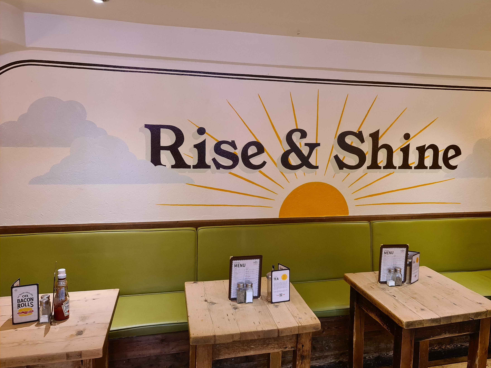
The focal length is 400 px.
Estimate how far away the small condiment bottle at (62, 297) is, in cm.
186.0
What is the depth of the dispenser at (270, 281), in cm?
211.9
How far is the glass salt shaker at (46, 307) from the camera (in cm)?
183.1
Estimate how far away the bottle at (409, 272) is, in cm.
242.9
